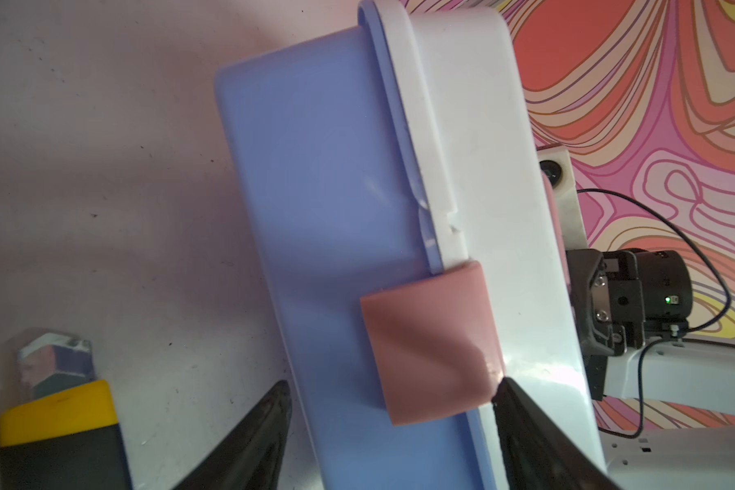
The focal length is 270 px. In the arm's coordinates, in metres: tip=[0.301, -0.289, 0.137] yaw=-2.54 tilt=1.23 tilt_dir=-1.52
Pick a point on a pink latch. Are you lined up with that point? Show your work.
Pink latch: at (426, 351)
Where the gripper would land if lowered vertically: (389, 399)
Error right in the image ~ -0.001 m
Error up in the image ~ 0.013 m
Image right, in the arm's axes = (cos(yaw), sin(yaw)) = (cos(-2.54), sin(-2.54)) = (-0.824, -0.566)
Image up, in the arm's axes = (-sin(yaw), cos(yaw)) = (0.566, -0.824)
Move = error right * image right + error up * image up = -0.001 * (-0.824, -0.566) + 0.013 * (0.566, -0.824) = (0.008, -0.010) m
New position = tip + move = (0.301, -0.289) + (0.008, -0.010) = (0.309, -0.299) m
Distance to move = sqrt(0.008**2 + (-0.010)**2) = 0.013 m
Lined up (within 0.02 m)? 0.013 < 0.02, so yes
